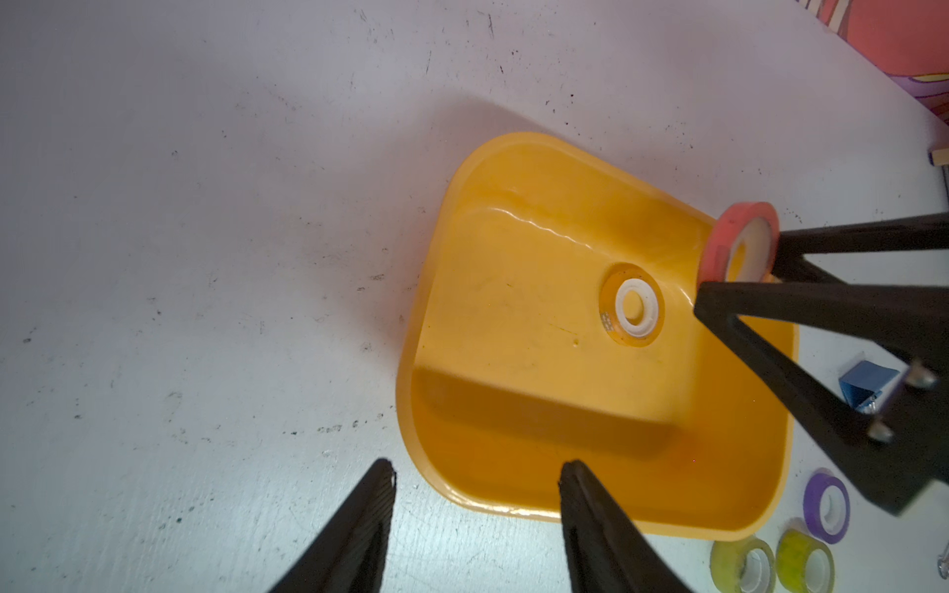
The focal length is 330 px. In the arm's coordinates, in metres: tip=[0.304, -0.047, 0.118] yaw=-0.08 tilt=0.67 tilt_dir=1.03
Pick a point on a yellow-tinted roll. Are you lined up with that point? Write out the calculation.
Yellow-tinted roll: pixel (632, 306)
Where the gripper would land if lowered vertically: (414, 406)
Gap right in the picture ≈ 0.162 m
Gap up in the picture ≈ 0.059 m
Picture right, in the arm's axes = (cos(yaw), sin(yaw)) = (cos(-0.08), sin(-0.08)) = (0.997, -0.080)
Picture up, in the arm's axes = (-sin(yaw), cos(yaw)) = (0.080, 0.997)
Move = gap right × picture right + gap up × picture up = 0.162 × (0.997, -0.080) + 0.059 × (0.080, 0.997) = (0.166, 0.046) m
Goal = tip + move = (0.304, -0.047) + (0.166, 0.046) = (0.470, -0.001) m
Length of the move = √(0.166² + 0.046²) = 0.172 m
Lined up (within 0.02 m)? 0.172 ≥ 0.02, so no
